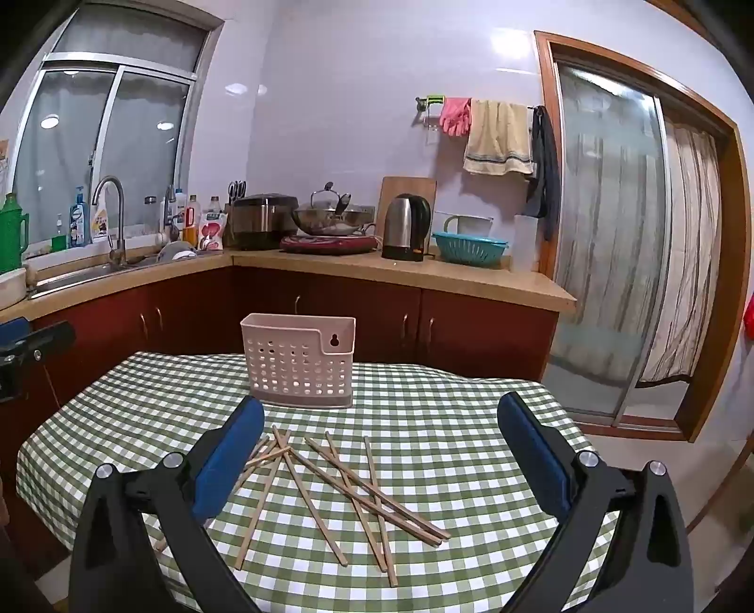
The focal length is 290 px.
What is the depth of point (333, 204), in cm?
96.3
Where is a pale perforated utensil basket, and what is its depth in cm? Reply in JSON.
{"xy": [299, 358], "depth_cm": 43.6}
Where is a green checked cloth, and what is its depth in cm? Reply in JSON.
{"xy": [443, 458], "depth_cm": 36.9}
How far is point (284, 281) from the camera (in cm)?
91.0
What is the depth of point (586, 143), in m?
1.03
